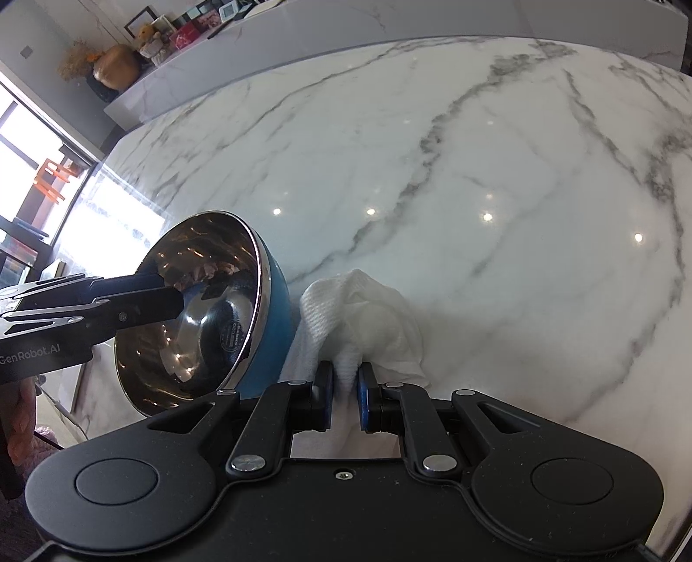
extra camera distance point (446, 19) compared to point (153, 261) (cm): 73.8
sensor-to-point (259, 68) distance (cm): 137.4
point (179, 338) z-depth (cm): 19.1
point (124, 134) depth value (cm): 201.9
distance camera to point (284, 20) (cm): 108.0
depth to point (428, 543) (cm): 3.5
